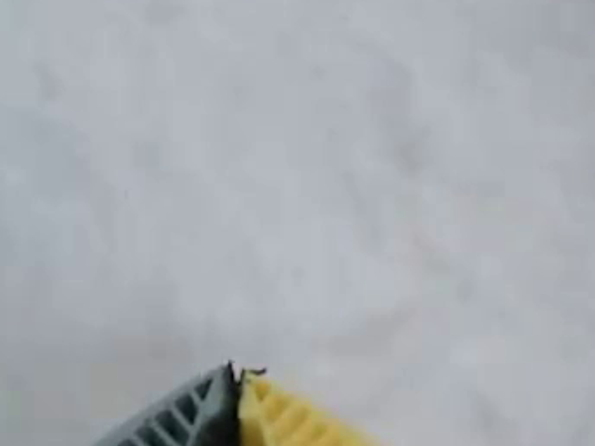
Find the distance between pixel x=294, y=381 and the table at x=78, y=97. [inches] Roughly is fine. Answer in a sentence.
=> Pixel x=294, y=381 and the table at x=78, y=97 sit about 3in from each other.
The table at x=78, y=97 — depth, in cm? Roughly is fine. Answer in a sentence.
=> The distance between the lens and the table at x=78, y=97 is 18cm.
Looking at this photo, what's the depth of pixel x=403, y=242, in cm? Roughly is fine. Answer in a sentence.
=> Seen from the camera, pixel x=403, y=242 lies at a depth of 16cm.
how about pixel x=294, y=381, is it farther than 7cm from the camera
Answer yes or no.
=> Yes.
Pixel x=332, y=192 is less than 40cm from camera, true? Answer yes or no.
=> Yes.
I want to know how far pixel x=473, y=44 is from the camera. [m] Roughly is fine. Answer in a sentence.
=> Pixel x=473, y=44 is at a depth of 0.17m.
